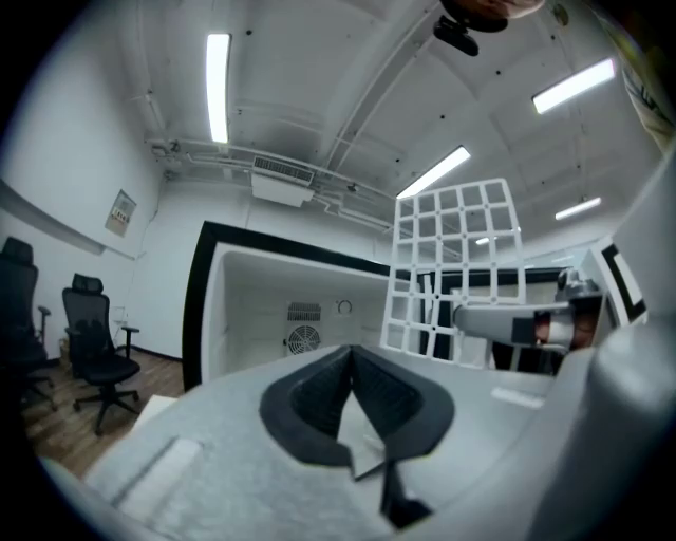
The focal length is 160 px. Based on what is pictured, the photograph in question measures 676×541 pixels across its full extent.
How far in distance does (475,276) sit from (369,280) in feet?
0.752

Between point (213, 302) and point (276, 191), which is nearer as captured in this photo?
point (213, 302)

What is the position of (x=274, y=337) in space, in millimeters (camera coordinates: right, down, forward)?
(-161, 162, 342)

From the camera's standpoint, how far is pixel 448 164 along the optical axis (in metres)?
1.548

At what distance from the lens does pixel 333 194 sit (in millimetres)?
2643

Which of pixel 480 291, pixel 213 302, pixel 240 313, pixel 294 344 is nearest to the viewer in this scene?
pixel 213 302

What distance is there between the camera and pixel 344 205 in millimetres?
2879

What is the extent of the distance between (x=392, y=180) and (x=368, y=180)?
0.483 m

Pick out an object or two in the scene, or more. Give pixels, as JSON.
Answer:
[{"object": "shelf", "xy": [453, 264]}]

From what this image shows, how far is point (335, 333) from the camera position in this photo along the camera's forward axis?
0.430 meters

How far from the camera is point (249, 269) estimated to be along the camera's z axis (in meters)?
0.214

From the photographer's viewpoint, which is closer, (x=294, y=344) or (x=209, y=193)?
(x=294, y=344)

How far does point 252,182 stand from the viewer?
2.063 m

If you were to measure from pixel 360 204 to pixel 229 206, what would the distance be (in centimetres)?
243.6

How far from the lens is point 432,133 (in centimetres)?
176.6

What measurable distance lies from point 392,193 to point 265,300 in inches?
140.76

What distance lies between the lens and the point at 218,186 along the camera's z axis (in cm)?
224.5

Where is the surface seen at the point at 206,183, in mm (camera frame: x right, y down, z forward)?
(-2448, -1546, 2152)
